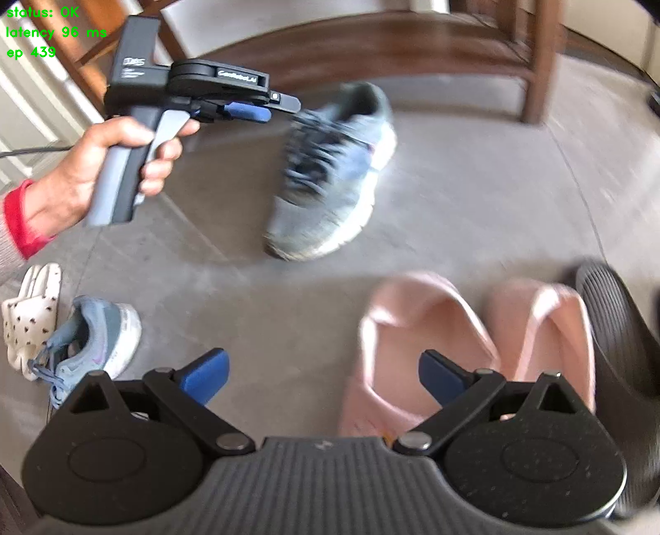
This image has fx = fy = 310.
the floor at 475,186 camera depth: 326 mm.
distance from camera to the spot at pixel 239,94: 196 mm.
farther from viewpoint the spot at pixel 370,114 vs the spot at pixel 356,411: The spot at pixel 370,114.
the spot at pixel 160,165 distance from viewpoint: 189 mm.
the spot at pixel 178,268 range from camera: 369 mm.
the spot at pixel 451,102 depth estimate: 410 mm.
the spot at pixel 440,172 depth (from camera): 346 mm.
